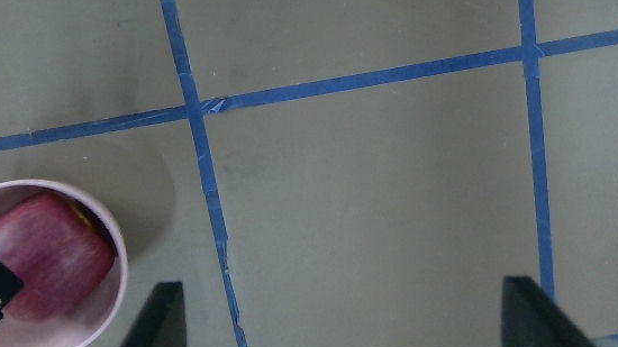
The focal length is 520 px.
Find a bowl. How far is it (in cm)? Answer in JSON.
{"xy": [15, 343], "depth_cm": 35.1}
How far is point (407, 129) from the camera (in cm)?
36.7
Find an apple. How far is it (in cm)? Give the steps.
Location: (53, 243)
Edge pixels: (10, 210), (80, 301)
Apparent size = √((80 - 10)² + (301 - 210)²) = 115 px
True size ≈ 7.6 cm
Distance = focal length · true size / apparent size = 520 · 7.6 / 115 = 34.4 cm
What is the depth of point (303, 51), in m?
0.355
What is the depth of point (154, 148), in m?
0.371
